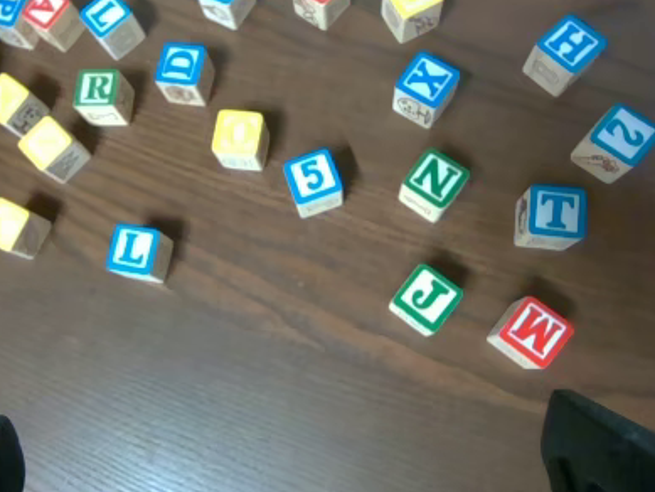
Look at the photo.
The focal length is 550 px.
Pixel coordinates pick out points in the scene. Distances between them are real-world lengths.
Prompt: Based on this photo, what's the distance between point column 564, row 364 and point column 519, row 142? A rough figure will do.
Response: 143 millimeters.

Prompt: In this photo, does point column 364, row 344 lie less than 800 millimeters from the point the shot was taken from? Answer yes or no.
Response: Yes.

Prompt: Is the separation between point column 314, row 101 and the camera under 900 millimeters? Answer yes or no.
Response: Yes.

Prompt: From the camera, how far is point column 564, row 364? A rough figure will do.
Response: 341 millimeters.

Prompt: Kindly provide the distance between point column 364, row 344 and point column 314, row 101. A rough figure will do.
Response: 171 millimeters.

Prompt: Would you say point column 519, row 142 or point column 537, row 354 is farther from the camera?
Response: Point column 519, row 142.

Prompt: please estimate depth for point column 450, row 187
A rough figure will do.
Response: 336 millimeters.

